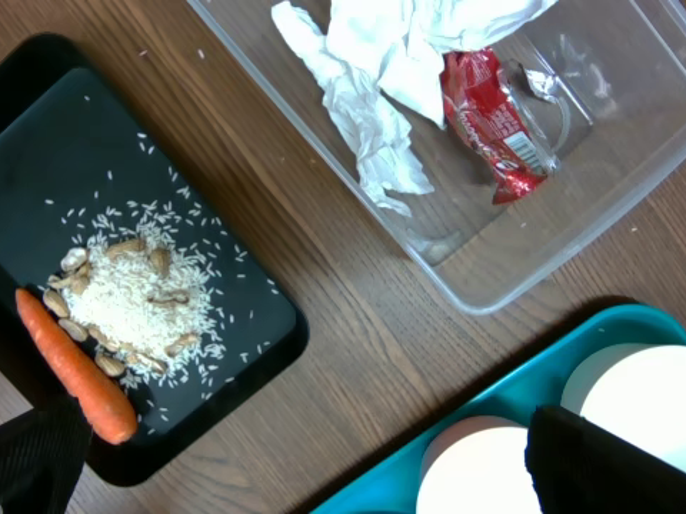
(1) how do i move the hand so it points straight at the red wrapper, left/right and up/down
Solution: 12 centimeters to the right / 2 centimeters up
